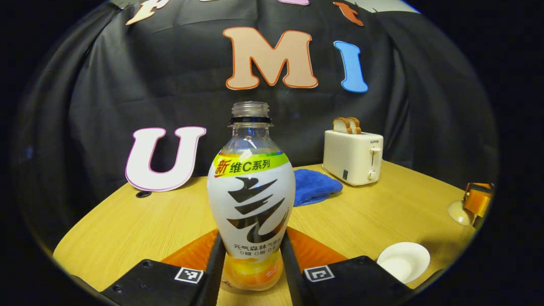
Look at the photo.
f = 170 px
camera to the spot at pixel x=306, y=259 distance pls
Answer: 80 mm, roughly.
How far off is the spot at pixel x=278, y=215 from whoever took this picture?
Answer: Roughly 91 mm.
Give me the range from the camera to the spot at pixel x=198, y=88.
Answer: 505 mm, roughly.
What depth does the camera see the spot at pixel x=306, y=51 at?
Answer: Somewhere near 566 mm.
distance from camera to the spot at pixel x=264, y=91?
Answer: I'd estimate 572 mm.
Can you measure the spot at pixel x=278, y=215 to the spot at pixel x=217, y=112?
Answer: Around 543 mm.
